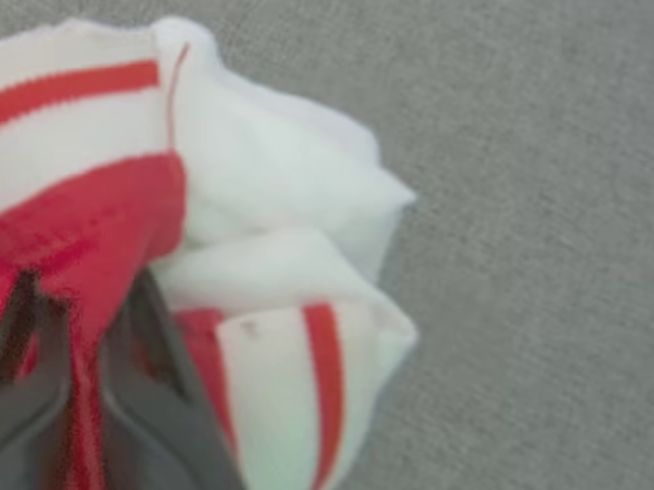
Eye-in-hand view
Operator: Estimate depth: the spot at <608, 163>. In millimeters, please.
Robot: About 269 mm.
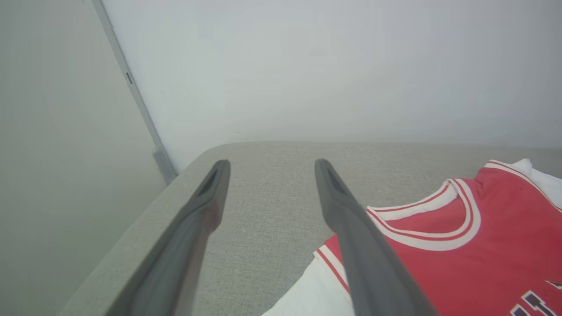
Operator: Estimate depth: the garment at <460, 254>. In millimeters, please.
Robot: About 224 mm.
